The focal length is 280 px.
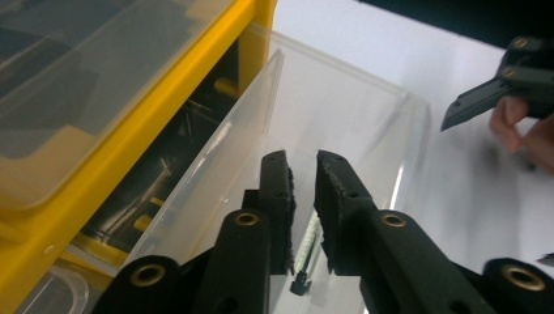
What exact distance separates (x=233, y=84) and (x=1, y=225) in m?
0.147

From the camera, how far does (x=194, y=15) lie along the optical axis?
10.4cm

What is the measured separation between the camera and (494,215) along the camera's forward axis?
8.82 inches

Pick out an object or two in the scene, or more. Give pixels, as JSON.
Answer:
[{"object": "dark bolt", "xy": [305, 258]}]

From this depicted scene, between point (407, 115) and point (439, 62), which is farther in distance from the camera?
point (439, 62)

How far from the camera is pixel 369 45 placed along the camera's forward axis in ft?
1.010

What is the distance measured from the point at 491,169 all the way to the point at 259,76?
0.760 ft

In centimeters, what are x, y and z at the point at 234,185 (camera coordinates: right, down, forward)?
(-3.0, 2.0, 20.3)

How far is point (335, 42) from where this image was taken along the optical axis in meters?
0.301

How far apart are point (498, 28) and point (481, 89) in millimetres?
286

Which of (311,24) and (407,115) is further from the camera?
(311,24)

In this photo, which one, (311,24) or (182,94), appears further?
(311,24)

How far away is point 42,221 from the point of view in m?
0.069

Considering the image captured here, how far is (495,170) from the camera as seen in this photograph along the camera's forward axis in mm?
246

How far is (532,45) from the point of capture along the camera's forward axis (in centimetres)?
18.1

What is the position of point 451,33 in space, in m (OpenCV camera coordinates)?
(0.210, -0.149, 0.339)

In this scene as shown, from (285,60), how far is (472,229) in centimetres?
19.1

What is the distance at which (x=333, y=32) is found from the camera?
12.22 inches
